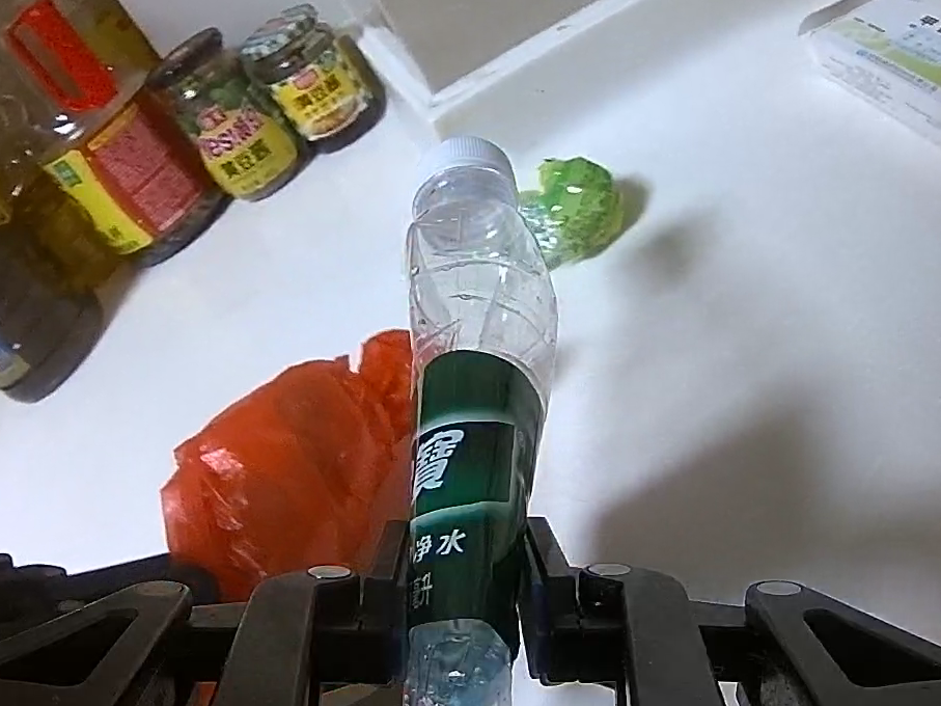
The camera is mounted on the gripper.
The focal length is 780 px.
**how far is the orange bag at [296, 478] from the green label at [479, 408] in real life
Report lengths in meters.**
0.125

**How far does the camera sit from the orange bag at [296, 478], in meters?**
0.240

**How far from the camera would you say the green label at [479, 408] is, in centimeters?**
13.1

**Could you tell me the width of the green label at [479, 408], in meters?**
0.019

